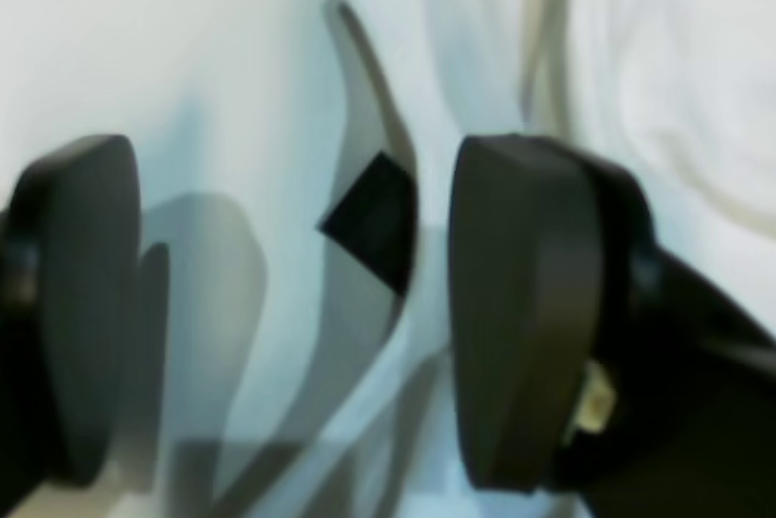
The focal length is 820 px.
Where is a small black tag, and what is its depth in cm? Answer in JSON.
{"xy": [373, 218], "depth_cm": 16.8}
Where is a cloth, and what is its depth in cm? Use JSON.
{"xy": [588, 2], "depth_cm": 18.0}
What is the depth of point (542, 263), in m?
0.079
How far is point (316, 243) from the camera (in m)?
0.166
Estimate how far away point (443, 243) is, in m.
0.169
